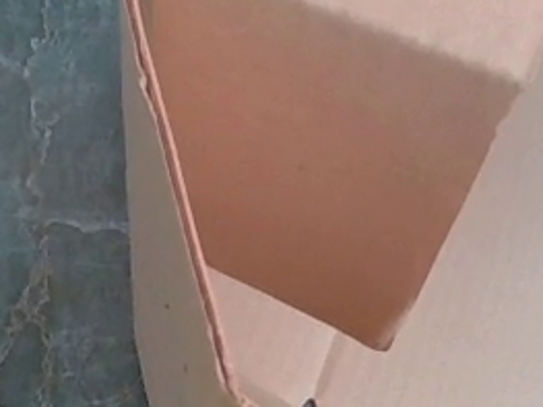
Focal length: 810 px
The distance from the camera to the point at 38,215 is 163 mm.
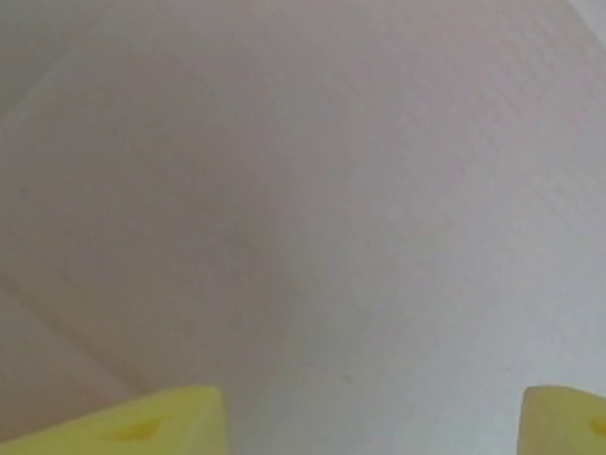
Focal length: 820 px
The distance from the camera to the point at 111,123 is 103 mm.
